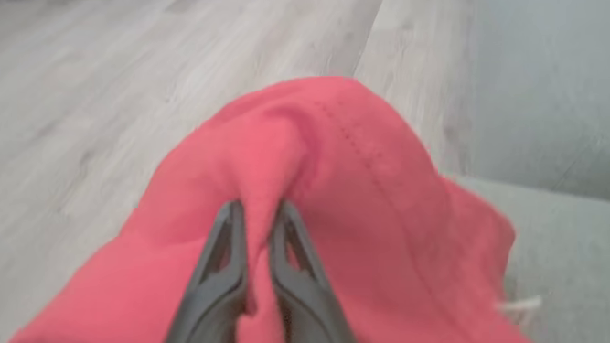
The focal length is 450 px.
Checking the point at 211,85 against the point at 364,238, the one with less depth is the point at 364,238.
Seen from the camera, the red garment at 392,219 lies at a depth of 12cm.
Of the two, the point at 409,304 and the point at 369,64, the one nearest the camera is the point at 409,304.
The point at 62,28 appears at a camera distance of 143cm.
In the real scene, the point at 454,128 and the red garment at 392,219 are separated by 93cm, point to point.
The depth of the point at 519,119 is 54cm.
